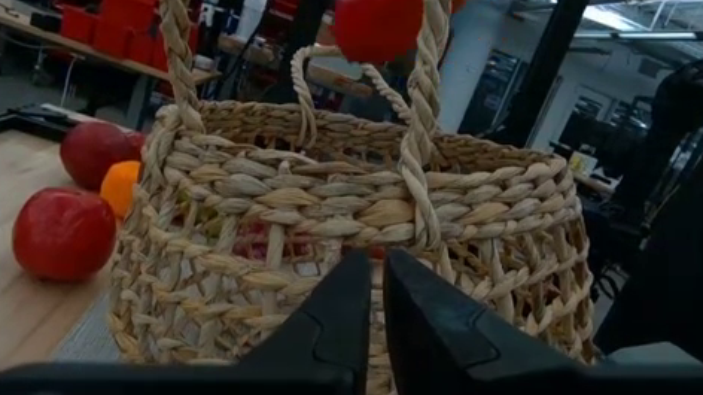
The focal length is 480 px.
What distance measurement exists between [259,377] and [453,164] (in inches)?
12.25

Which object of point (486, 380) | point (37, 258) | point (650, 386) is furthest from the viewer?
point (37, 258)

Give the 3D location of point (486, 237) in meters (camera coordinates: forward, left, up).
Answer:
(0.168, -0.046, -0.014)

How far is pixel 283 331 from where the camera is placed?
0.218 ft

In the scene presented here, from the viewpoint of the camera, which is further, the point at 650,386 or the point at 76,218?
the point at 76,218

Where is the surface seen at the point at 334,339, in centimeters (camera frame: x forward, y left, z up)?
(6.5, 0.2, -1.9)

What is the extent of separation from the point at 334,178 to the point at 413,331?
3.45 inches

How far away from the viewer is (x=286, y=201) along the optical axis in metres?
0.18

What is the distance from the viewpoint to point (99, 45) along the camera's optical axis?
2.10 meters

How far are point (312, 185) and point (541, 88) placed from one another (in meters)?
0.72

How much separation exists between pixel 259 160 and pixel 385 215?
0.189ft

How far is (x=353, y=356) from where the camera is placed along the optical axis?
0.06m

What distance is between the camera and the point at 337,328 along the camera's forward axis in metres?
0.07

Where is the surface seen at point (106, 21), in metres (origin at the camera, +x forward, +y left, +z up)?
(2.071, 1.080, 0.774)

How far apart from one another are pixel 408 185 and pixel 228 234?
6.7 cm

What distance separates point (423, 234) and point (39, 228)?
0.34m

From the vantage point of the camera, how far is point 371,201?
0.16m

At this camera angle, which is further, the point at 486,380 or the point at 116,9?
the point at 116,9

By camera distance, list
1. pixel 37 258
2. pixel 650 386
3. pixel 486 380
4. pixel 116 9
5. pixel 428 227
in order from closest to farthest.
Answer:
pixel 650 386 → pixel 486 380 → pixel 428 227 → pixel 37 258 → pixel 116 9

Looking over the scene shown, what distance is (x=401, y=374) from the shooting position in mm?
90

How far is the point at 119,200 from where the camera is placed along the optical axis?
50.1 centimetres

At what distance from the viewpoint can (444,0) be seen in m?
0.17
